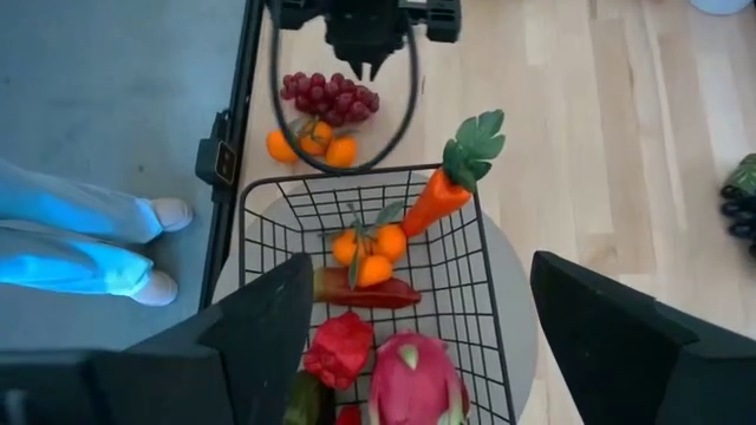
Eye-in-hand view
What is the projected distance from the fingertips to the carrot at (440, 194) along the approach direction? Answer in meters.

Around 0.235 meters to go.

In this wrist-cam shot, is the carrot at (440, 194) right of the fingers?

Yes

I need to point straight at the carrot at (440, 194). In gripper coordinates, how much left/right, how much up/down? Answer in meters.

Move 0.046 meters to the right and 0.050 meters down.

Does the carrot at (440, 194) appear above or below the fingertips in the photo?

In the photo, the carrot at (440, 194) is above the fingertips.

